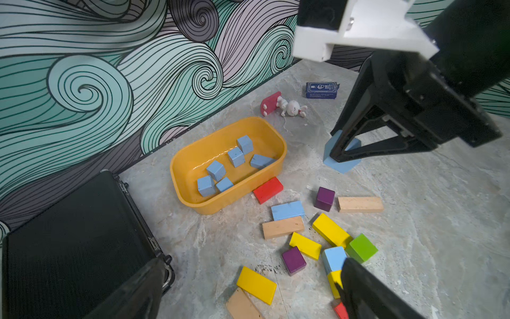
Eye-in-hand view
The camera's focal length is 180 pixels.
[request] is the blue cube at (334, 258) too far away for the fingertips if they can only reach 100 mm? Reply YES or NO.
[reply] YES
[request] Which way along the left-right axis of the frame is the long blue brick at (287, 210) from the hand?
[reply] right
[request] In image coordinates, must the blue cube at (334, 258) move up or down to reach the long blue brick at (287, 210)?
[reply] up
